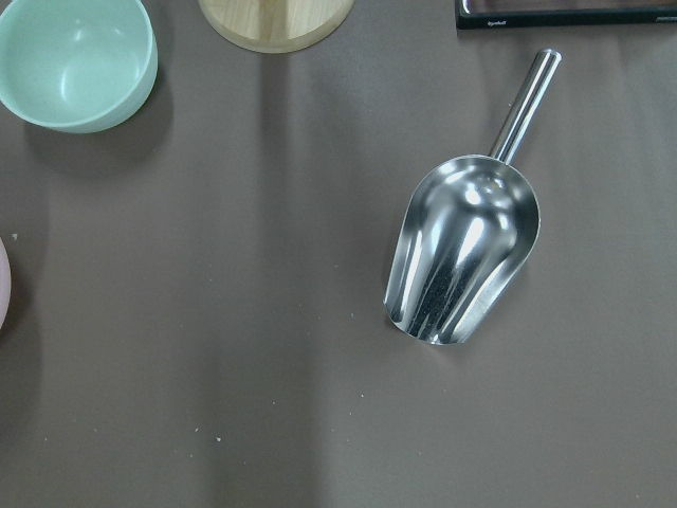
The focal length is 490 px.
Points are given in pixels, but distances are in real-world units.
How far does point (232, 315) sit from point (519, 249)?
9.09 inches

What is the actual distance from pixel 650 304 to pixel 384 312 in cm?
21.0

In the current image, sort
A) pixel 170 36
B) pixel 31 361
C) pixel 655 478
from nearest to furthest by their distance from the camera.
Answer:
pixel 655 478 → pixel 31 361 → pixel 170 36

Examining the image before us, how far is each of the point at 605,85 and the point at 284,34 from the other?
0.281 m

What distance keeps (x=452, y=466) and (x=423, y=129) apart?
0.895 feet

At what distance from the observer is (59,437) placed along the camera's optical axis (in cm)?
39.1

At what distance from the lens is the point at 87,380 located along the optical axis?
0.397m

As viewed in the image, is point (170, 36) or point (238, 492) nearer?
point (238, 492)

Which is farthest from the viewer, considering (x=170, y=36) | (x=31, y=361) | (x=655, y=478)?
(x=170, y=36)

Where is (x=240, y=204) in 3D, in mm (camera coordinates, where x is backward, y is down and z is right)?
(-416, -41, -84)

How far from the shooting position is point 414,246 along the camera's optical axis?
373 millimetres

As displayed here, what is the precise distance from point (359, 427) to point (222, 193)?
0.222m

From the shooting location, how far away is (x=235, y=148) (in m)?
0.424

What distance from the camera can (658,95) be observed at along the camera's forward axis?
0.414m

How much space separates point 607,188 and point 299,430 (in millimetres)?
317

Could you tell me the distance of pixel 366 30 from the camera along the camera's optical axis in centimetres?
43.7

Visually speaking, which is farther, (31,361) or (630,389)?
(31,361)

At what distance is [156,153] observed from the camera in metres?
0.427

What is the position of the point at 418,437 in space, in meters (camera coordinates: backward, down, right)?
(-0.378, 0.143, 0.061)

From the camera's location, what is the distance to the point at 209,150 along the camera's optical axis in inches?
16.72

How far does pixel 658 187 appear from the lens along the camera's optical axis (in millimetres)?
401

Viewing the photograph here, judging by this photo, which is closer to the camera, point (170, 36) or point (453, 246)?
point (453, 246)

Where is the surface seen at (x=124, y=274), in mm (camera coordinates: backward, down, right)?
(-410, 19, -181)
